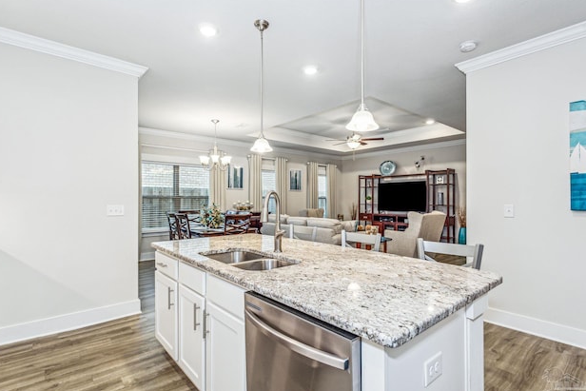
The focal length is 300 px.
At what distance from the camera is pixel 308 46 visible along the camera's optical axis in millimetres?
2877

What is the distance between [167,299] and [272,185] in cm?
590

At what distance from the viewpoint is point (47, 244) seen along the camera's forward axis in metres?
2.80

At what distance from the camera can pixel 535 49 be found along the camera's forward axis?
110 inches

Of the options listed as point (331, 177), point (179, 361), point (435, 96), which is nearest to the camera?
point (179, 361)

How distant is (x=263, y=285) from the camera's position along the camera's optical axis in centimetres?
135

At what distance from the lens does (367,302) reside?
1142mm

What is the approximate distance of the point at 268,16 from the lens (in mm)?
2404

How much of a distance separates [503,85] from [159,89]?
4.06m

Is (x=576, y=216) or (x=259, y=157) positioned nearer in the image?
(x=576, y=216)

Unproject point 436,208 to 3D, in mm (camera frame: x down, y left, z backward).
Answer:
(337, -3608, -7533)

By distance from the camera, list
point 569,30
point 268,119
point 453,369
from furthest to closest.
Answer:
point 268,119 > point 569,30 > point 453,369

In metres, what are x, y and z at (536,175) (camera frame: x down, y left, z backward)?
(-0.19, -2.28, -2.81)

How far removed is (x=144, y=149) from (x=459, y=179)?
23.6 ft

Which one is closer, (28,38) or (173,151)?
(28,38)

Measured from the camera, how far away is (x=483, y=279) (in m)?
1.45

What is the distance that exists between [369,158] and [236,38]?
22.8ft

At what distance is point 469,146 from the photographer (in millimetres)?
3231

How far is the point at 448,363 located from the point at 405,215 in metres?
7.17

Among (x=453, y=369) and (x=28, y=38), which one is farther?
(x=28, y=38)

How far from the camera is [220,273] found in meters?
1.61

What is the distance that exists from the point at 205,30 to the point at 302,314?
2501 mm

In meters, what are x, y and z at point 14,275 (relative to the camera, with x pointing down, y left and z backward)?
(0.71, 2.48, -2.64)
